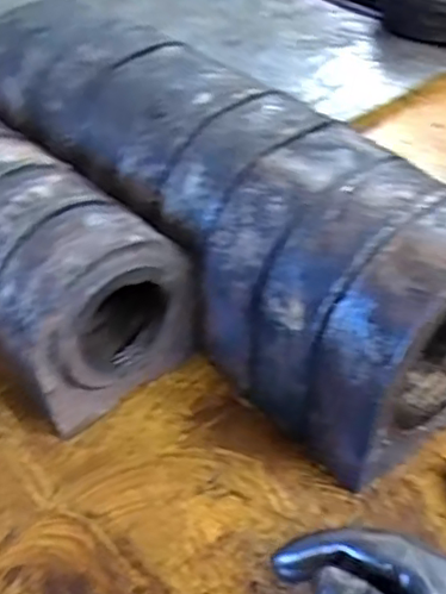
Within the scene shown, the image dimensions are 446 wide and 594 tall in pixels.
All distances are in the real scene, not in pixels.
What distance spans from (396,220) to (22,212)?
1.452 feet

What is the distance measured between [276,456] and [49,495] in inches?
11.65

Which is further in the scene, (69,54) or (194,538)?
(69,54)

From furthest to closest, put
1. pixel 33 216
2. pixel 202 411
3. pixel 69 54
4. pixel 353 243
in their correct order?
pixel 69 54 → pixel 202 411 → pixel 33 216 → pixel 353 243

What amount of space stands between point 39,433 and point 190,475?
211 millimetres

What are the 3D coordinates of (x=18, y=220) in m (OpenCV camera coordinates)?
(-0.249, -0.091, 0.855)

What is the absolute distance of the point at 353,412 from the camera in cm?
75.5

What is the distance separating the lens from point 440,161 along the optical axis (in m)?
1.445

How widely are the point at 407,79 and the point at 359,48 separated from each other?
0.168 meters

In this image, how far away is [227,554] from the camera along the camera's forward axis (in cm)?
78.6

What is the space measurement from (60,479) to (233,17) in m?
1.525

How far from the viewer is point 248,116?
2.995 feet

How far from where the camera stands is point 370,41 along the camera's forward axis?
5.668ft

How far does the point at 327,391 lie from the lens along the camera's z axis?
0.784 meters

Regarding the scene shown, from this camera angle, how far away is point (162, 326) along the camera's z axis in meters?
0.903

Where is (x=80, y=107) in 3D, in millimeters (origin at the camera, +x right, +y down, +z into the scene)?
(-199, -261, 1002)

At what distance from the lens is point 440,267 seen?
703mm

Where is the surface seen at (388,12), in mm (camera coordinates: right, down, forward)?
(385, -659, 1731)

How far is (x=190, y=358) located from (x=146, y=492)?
226 mm

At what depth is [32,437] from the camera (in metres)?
0.903

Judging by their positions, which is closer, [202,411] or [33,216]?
[33,216]

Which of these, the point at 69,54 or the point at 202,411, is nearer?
the point at 202,411

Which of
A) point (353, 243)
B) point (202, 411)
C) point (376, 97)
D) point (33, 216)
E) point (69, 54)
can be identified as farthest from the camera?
point (376, 97)
